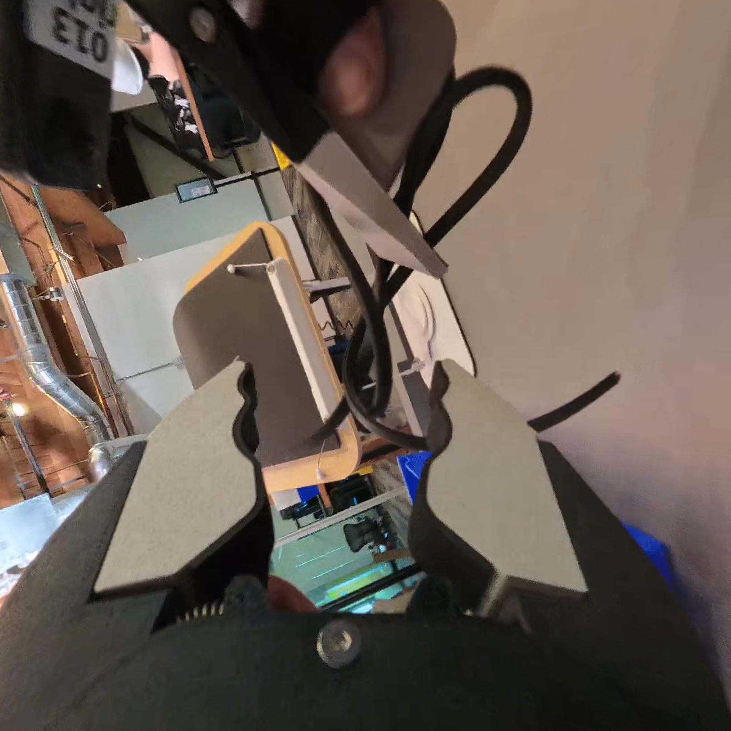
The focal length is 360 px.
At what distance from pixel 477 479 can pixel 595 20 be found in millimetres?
248

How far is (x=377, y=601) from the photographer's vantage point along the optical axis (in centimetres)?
312.0

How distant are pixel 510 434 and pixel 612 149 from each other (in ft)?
0.663

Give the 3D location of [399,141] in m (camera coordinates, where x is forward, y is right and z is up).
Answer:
(0.122, 0.010, 0.070)

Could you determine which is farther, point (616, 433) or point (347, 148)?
point (616, 433)

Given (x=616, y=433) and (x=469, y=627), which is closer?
(x=469, y=627)

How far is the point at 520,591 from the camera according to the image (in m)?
0.058

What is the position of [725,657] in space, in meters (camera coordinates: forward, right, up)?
(0.243, 0.237, -0.195)

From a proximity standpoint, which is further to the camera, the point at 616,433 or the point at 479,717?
the point at 616,433

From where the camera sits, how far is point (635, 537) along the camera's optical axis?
10.56 inches

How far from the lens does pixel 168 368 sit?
175.90 inches

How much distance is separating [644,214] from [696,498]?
17.0cm

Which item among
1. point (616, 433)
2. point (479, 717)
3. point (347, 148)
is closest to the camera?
point (479, 717)

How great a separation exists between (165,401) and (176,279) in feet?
5.165

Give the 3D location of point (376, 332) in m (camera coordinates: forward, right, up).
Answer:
(0.143, 0.003, 0.012)

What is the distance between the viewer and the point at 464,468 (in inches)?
3.17

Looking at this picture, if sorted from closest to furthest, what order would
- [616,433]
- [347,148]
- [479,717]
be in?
[479,717]
[347,148]
[616,433]

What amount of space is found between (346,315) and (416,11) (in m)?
4.119

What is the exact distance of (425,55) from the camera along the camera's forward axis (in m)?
0.115

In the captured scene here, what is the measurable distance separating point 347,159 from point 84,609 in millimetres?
125

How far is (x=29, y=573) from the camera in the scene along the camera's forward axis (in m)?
0.055

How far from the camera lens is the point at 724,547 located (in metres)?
0.221

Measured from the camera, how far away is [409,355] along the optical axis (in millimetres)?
617
